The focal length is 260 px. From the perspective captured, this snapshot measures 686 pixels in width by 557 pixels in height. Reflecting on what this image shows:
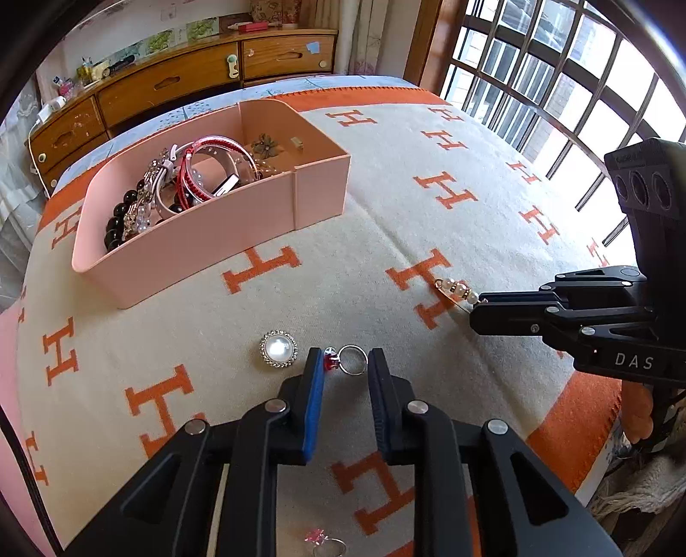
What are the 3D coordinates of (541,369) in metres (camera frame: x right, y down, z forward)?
(0.137, 0.054, 0.136)

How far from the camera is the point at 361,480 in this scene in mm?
102

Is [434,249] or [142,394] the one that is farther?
[434,249]

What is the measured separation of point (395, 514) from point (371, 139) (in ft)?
1.00

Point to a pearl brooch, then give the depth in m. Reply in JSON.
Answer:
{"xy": [278, 348], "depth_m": 0.127}

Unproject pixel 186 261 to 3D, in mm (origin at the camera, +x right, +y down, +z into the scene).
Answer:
(-90, -17, 134)

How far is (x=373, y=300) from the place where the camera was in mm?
150

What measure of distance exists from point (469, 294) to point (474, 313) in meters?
0.03

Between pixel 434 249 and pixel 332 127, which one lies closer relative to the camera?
pixel 434 249

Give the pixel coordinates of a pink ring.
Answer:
[323, 543]

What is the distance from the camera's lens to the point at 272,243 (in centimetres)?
16.2

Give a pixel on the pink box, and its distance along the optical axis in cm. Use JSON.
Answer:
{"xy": [206, 244], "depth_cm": 13.4}

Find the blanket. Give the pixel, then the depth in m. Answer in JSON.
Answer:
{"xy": [171, 342], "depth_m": 0.124}

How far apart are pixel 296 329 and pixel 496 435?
0.11 m

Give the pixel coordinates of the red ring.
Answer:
[348, 360]

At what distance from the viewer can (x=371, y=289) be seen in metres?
0.15

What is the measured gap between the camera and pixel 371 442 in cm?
11.2

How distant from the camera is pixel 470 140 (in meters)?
0.28

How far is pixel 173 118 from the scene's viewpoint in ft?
0.86

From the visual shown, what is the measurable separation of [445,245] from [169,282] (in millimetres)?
187

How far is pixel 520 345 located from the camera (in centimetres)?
14.4

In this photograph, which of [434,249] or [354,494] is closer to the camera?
[354,494]
